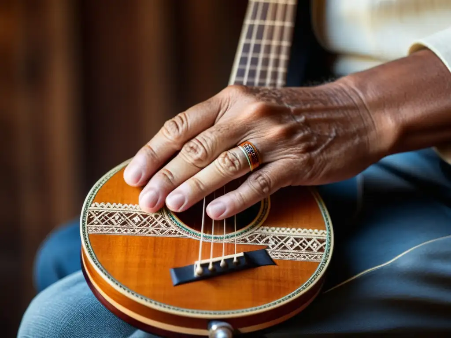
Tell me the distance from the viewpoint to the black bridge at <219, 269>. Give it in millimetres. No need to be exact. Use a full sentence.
In this image, the depth of the black bridge at <219, 269> is roughly 464 mm.

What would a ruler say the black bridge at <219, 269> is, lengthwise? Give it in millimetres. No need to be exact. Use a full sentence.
The estimate for the length of the black bridge at <219, 269> is 69 mm.

